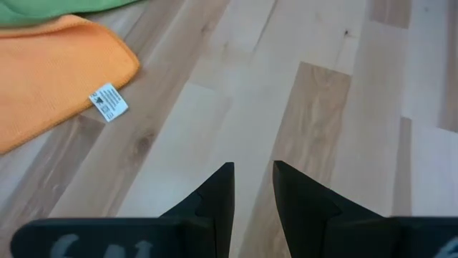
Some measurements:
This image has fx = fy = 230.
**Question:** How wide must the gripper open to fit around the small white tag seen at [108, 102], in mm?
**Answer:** Approx. 20 mm

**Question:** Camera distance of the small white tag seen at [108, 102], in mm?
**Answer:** Approx. 189 mm

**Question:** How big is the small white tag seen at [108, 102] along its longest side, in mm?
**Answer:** Approx. 29 mm

